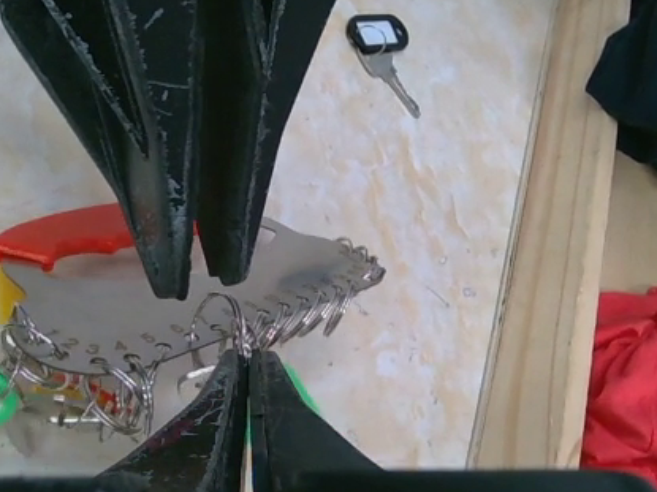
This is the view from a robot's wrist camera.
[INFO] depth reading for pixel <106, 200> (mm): 240
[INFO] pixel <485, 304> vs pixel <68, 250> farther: pixel <485, 304>
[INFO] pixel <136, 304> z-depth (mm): 173
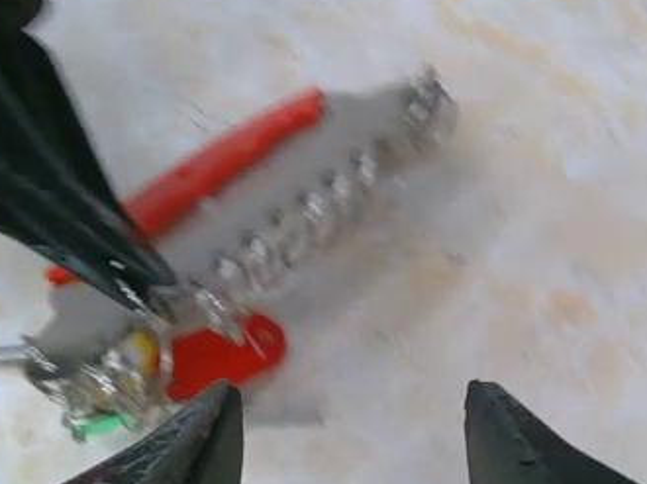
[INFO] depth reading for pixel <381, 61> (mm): 303
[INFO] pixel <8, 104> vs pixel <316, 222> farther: pixel <316, 222>
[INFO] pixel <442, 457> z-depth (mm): 237
